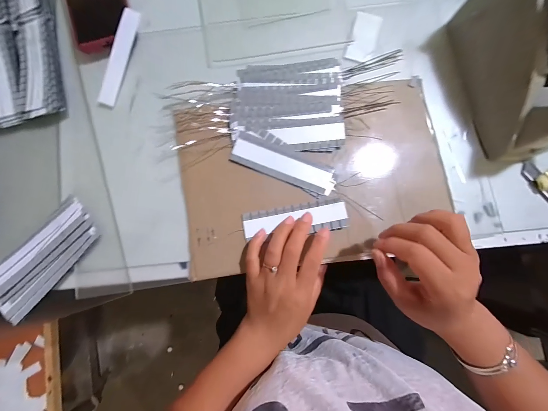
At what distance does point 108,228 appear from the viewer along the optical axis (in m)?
0.286

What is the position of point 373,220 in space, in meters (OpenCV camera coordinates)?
(0.124, 0.018, 0.288)

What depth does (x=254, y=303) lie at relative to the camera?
267 mm

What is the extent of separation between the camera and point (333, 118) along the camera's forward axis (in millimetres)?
300

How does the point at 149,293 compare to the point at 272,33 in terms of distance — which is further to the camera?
the point at 149,293

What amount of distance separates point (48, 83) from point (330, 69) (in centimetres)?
36.6

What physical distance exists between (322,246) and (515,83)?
28.7 cm

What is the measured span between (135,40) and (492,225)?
530 mm

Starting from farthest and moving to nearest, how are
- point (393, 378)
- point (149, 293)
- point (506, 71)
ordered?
1. point (149, 293)
2. point (506, 71)
3. point (393, 378)

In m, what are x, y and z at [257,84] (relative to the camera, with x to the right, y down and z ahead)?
(-0.022, -0.161, 0.308)

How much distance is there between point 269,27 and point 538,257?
0.905 metres

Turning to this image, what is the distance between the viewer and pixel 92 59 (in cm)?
31.6

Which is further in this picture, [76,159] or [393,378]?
[76,159]

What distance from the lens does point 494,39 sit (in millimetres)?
274

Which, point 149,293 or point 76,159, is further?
point 149,293

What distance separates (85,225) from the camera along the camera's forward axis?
0.906ft

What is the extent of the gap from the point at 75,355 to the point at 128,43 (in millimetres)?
1156

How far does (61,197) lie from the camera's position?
11.47 inches

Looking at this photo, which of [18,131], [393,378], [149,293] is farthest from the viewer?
[149,293]

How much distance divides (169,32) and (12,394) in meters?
0.933

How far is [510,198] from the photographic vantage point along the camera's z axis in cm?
29.7

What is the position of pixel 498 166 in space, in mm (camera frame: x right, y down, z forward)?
(294, -51, 303)

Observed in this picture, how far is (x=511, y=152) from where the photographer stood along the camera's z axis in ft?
0.942
